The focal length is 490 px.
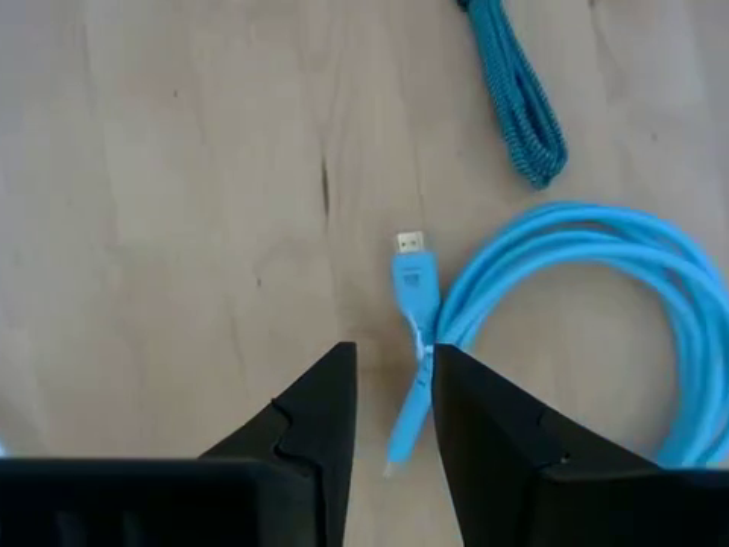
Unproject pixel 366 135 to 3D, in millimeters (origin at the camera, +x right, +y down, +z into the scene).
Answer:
(1, -64, 232)

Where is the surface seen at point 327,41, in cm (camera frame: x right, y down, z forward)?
(-1.8, -10.9, 23.2)

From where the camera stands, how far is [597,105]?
9.40 inches

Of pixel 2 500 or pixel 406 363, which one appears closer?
pixel 2 500

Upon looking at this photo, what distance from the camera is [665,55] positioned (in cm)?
24.1

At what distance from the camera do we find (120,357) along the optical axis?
8.75 inches

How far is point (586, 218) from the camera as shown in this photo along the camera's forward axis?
21.9 centimetres

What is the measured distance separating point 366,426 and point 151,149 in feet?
0.536

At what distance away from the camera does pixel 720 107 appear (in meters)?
0.242

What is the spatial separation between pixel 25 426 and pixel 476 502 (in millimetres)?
227

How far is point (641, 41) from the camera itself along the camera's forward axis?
9.48 inches

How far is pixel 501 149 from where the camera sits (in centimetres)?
23.5

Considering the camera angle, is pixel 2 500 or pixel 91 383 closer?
pixel 2 500

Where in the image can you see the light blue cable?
(646, 342)

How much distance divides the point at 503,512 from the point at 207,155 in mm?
204

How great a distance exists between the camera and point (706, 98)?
24.2 centimetres

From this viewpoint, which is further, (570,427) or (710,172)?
(710,172)

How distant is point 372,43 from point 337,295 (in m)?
0.120
